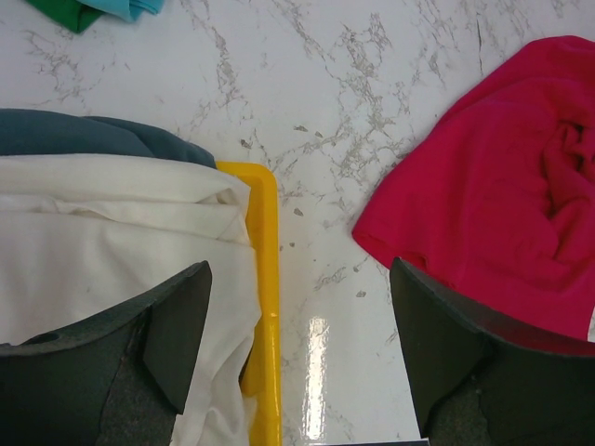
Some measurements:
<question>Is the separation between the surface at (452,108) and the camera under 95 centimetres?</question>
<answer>yes</answer>
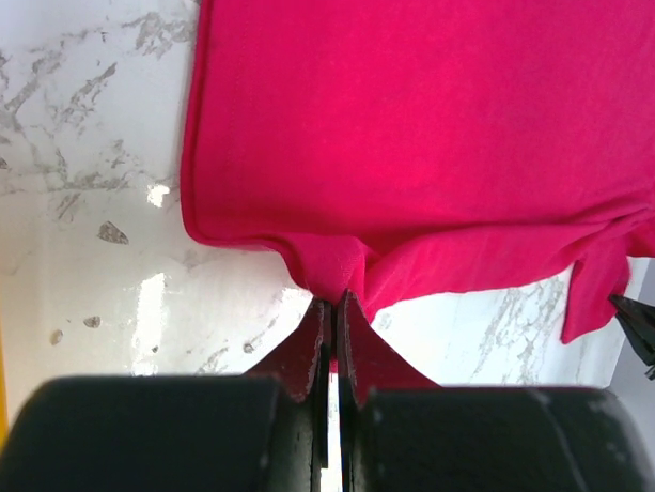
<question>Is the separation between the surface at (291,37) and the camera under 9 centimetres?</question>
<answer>no</answer>
